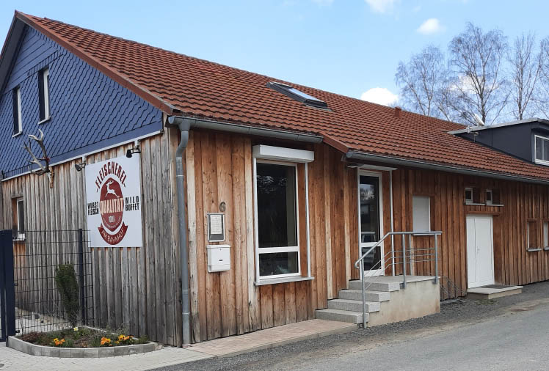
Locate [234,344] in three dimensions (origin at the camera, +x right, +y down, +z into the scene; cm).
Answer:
(-59, 233, 808)

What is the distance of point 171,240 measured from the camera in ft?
27.0

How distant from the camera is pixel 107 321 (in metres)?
9.92

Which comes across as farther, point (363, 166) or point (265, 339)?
point (363, 166)

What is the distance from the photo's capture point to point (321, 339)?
28.4 feet

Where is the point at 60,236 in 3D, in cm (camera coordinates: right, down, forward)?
(-457, 109, 1176)

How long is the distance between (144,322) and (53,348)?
146cm

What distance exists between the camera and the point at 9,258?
29.6 feet

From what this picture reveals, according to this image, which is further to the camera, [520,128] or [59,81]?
[520,128]

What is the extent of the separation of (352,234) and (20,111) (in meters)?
8.96

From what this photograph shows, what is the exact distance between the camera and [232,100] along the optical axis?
33.2 feet

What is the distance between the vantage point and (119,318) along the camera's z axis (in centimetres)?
958

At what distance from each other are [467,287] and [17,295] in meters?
11.1

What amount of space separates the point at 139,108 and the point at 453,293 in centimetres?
853

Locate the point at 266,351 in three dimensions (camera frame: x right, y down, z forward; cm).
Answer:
(-12, 237, 785)

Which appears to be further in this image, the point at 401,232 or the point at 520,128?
the point at 520,128

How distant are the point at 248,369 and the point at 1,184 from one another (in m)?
10.7

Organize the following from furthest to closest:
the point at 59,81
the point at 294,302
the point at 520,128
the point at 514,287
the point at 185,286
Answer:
1. the point at 520,128
2. the point at 514,287
3. the point at 59,81
4. the point at 294,302
5. the point at 185,286

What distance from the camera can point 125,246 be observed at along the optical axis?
9352 mm

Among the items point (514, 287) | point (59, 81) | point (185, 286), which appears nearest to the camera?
point (185, 286)

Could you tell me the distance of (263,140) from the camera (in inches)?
375

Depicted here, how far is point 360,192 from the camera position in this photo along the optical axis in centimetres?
1119

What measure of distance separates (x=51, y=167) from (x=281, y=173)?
5410mm
